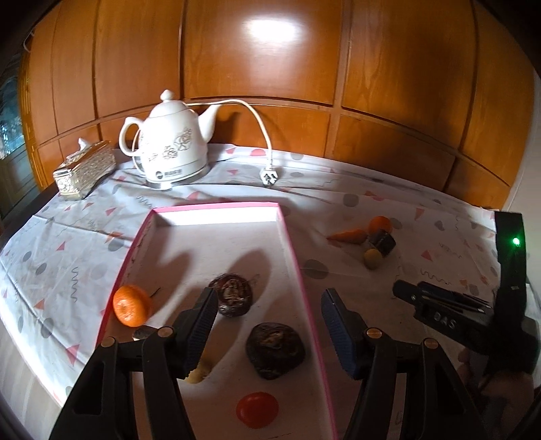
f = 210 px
range to the pink tray at <216, 206>: 27.9cm
the spot at <183, 79> depth beyond the orange at <131, 305>: 23.7cm
true distance the pink tray at <216, 206> to the kettle at <169, 149>: 17.3cm
range to the spot at <358, 192>: 40.1cm
the kettle at <169, 149> distance from lens: 33.1cm
the spot at <357, 201> to the spot at <180, 290> depth separation: 15.0cm
estimated 3D distance, the spot at <164, 247> to the orange at <131, 305>: 11.2cm
